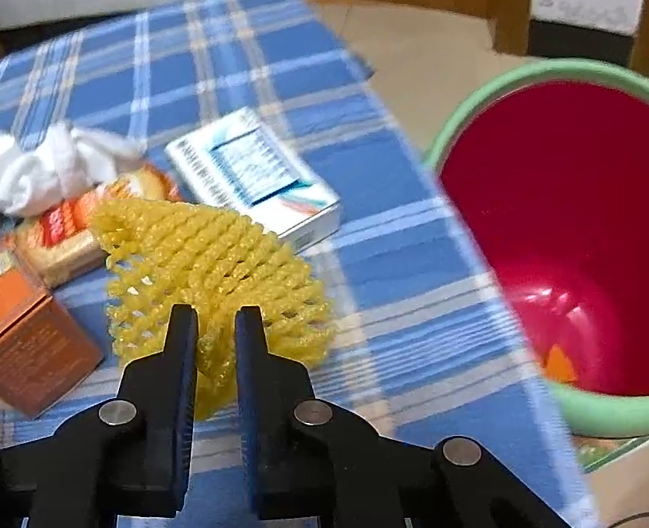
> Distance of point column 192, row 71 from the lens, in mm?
The z-distance from the camera to point column 192, row 71 is 314 millimetres.
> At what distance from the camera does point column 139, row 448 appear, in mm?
The distance between the lens and point column 139, row 448 is 72 millimetres.
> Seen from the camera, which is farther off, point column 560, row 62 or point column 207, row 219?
Between point column 560, row 62 and point column 207, row 219, the greater distance from the camera belongs to point column 560, row 62.
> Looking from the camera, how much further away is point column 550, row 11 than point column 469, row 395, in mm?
The additional distance from the camera to point column 550, row 11, beyond point column 469, row 395, is 935 millimetres.
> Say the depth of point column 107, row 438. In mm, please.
Point column 107, row 438 sits 69 millimetres from the camera.
